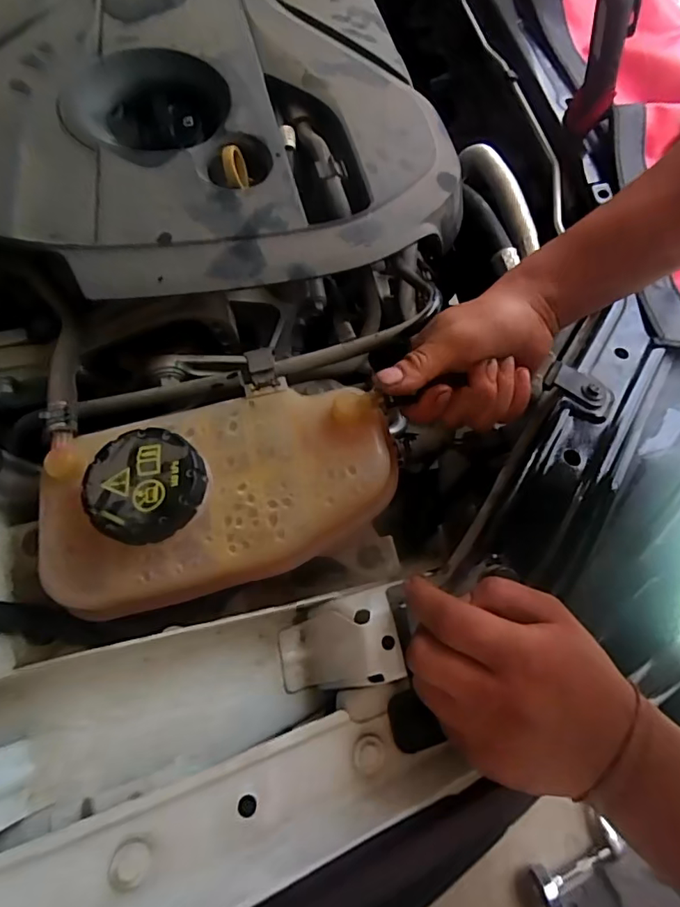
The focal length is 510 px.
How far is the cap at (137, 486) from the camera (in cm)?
31.2
